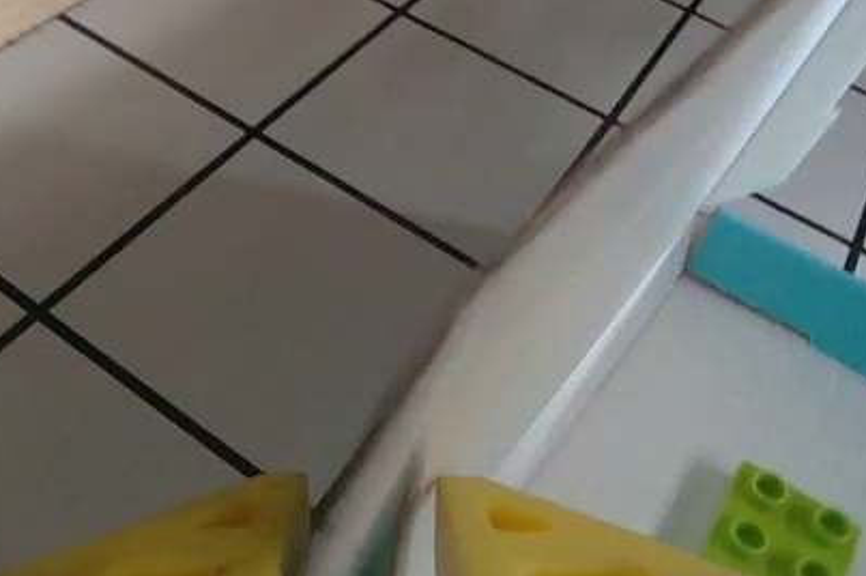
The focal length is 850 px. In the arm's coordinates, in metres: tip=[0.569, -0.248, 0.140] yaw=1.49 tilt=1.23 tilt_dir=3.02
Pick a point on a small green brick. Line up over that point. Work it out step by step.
Small green brick: at (781, 536)
Where the gripper would land: below the image
Offset right in the image ≈ 0.119 m
Offset up in the image ≈ 0.049 m
Image right, in the arm's axes = (cos(yaw), sin(yaw)) = (cos(1.49), sin(1.49)) = (0.081, 0.997)
Image up, in the arm's axes = (-sin(yaw), cos(yaw)) = (-0.997, 0.081)
Move = offset right × image right + offset up × image up = 0.119 × (0.081, 0.997) + 0.049 × (-0.997, 0.081) = (-0.039, 0.123) m
Target = tip + move = (0.569, -0.248) + (-0.039, 0.123) = (0.530, -0.125) m
Distance to move = √((-0.039)² + 0.123²) = 0.129 m
Lined up already (within 0.02 m)? 0.129 ≥ 0.02, so no
